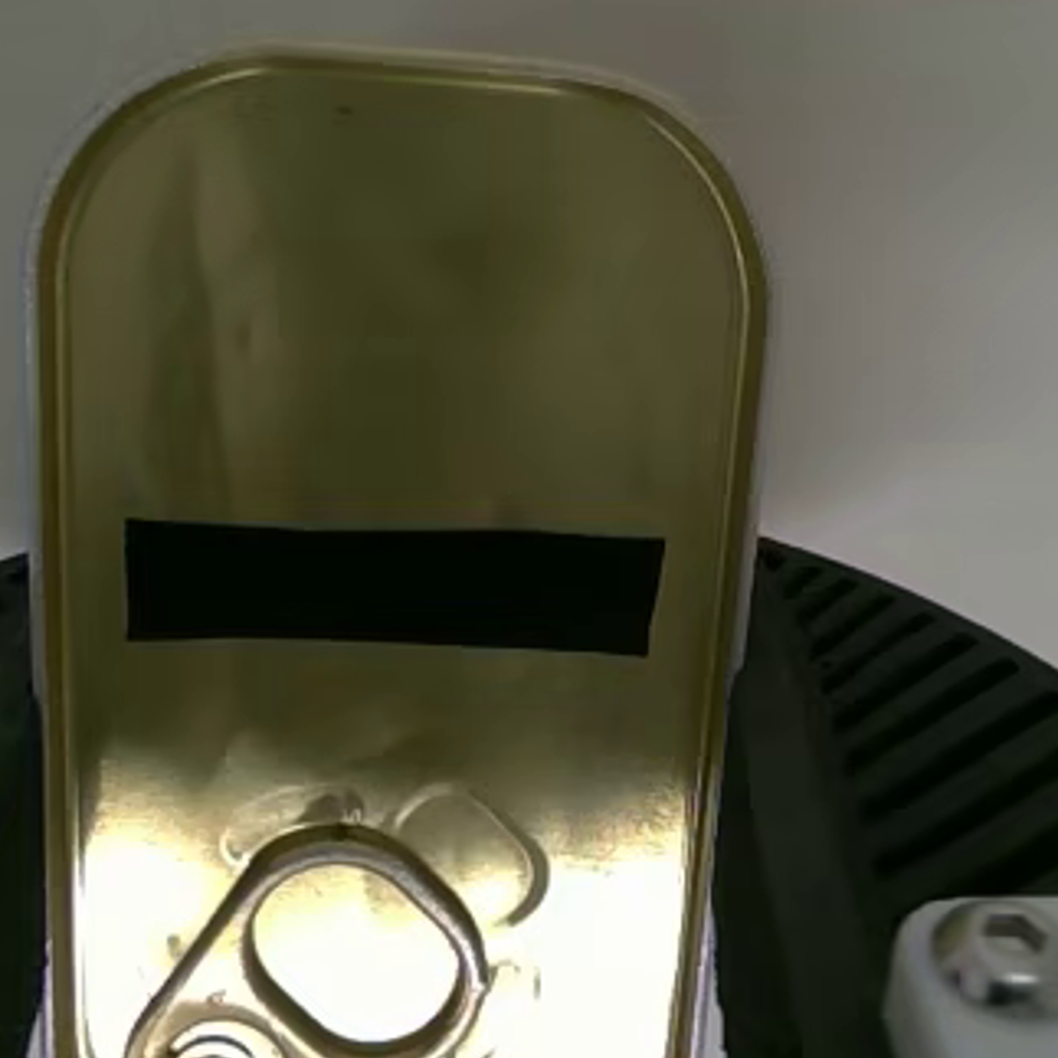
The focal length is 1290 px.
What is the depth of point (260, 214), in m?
0.098
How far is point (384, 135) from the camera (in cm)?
9.7
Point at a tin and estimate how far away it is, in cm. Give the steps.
Position in the image: (394, 365)
Opposite edges: (36, 645), (737, 652)
Size in the image = sqrt((737 - 36)^2 + (652 - 645)^2) = 701 px
Physical size: about 5.8 cm
Depth = focal length * physical size / size in the image = 1290 * 5.8 / 701 = 10.7 cm
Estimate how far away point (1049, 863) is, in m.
0.075
